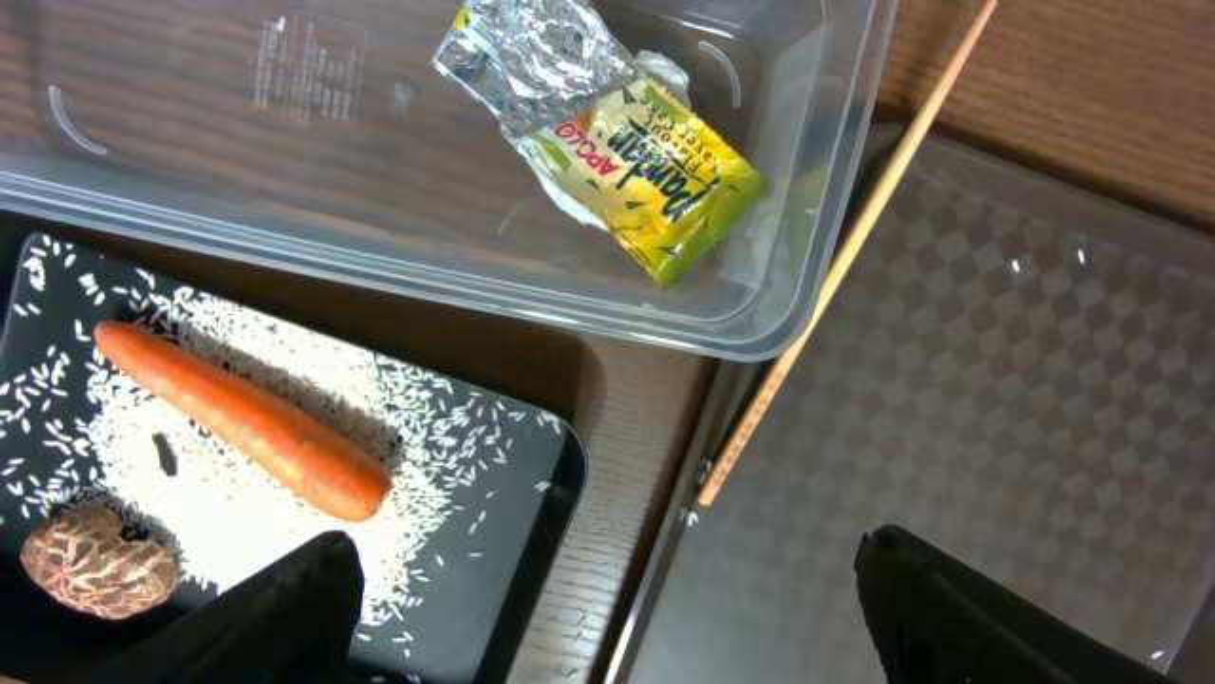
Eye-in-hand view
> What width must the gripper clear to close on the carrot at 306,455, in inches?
I'd put it at 1 inch.
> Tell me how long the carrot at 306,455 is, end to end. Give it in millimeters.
Probably 139 millimeters.
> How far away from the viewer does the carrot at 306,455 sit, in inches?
Approximately 10 inches.
